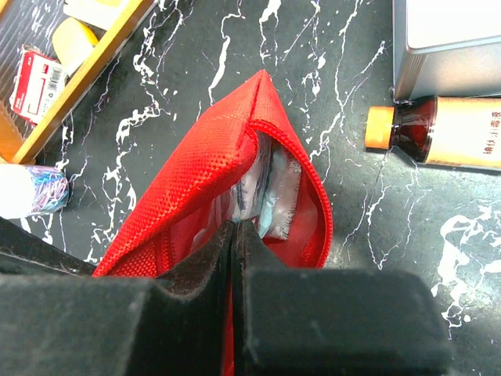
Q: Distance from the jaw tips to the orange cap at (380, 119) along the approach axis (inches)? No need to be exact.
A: About 3 inches.
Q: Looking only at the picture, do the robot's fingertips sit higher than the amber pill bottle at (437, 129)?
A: No.
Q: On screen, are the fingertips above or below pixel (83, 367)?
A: The fingertips appear above pixel (83, 367) in the photo.
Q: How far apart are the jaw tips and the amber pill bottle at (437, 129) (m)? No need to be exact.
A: Approximately 0.14 meters.
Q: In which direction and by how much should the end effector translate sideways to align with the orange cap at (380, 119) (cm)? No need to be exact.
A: It's 10 centimeters right.
